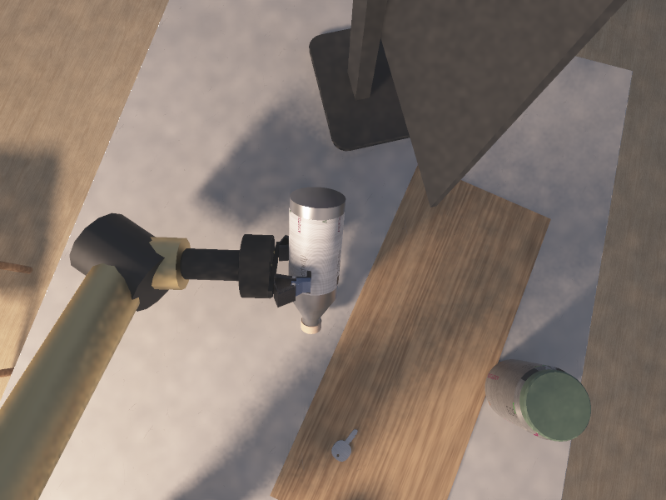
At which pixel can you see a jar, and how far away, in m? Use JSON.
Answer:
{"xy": [539, 399], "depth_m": 0.478}

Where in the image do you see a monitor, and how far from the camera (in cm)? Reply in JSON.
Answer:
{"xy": [445, 73], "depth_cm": 36.2}

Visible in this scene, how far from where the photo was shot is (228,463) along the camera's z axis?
1.883 feet

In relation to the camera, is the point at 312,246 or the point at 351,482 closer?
the point at 312,246

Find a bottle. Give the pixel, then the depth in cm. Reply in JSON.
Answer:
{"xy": [315, 249], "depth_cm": 48.2}

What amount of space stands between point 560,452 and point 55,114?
2.04m

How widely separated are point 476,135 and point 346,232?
12.97 inches

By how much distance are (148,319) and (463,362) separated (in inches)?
19.14

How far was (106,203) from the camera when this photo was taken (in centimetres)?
64.2

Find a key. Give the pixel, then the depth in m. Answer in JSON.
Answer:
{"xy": [343, 447], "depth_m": 0.575}

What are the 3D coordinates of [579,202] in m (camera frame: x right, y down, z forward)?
(0.406, -0.079, 0.652)

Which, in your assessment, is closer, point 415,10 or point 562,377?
point 415,10

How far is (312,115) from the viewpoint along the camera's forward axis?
2.212 feet

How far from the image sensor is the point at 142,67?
27.05 inches

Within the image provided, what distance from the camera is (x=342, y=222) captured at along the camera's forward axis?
1.604 feet

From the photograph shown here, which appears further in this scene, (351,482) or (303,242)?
(351,482)

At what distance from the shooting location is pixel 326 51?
0.69 meters

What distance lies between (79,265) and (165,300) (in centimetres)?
15.0

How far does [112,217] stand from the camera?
50.3 centimetres

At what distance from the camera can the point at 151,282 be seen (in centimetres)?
49.4

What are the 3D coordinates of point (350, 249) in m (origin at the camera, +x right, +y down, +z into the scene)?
(0.029, -0.001, 0.633)
